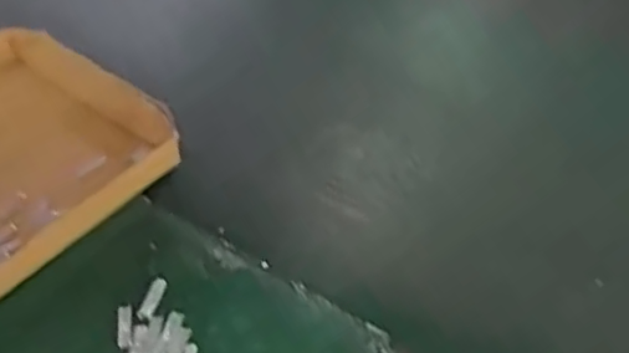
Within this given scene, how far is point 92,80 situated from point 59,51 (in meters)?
0.048

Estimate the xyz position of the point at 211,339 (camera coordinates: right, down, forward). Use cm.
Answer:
(-6.9, 10.8, 47.5)

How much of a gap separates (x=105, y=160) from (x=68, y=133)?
0.052 metres

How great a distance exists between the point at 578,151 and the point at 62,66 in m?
0.918

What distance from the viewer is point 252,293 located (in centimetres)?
50.0

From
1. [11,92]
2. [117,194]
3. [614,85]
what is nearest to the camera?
[117,194]

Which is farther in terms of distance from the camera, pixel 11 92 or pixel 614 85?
pixel 614 85

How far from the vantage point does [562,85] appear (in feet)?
4.078

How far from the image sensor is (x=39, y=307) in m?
0.486

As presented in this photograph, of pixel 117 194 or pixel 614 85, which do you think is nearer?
pixel 117 194

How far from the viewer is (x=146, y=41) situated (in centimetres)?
159.7

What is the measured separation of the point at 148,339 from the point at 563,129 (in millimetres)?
971

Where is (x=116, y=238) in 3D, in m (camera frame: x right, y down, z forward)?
(-0.149, 0.046, 0.535)

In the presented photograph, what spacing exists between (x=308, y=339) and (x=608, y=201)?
94.2cm

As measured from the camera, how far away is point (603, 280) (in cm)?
129.5

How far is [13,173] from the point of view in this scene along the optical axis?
0.582m

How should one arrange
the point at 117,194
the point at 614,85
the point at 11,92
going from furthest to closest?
the point at 614,85, the point at 11,92, the point at 117,194

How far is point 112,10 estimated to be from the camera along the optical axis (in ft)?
5.032

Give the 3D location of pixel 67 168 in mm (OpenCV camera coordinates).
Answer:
(-201, -7, 578)

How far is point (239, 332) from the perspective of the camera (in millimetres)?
480

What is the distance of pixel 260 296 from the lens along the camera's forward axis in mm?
498

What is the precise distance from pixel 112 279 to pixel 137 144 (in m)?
0.126
